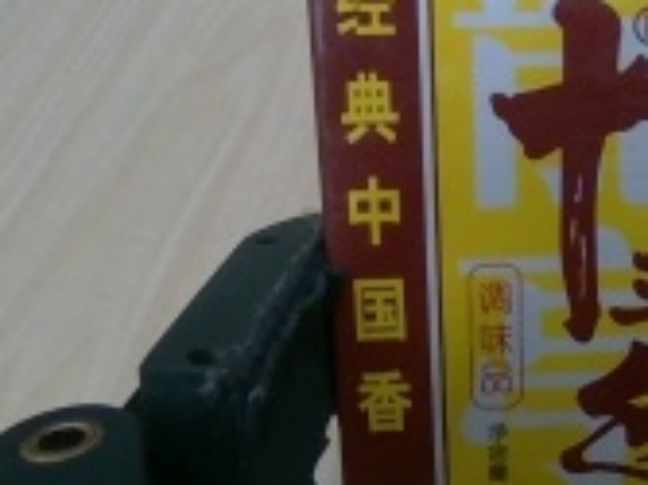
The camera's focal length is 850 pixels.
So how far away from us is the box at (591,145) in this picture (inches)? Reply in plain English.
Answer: The z-distance from the camera to the box at (591,145) is 3.2 in.
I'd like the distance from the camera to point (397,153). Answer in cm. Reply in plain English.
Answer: Seen from the camera, point (397,153) lies at a depth of 8.5 cm.
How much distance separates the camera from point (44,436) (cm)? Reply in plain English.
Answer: Measured from the camera, point (44,436) is 6.7 cm away.
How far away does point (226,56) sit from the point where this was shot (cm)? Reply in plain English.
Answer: In this image, the depth of point (226,56) is roughly 26.2 cm.
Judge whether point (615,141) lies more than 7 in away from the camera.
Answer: No
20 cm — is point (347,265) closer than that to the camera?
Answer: Yes
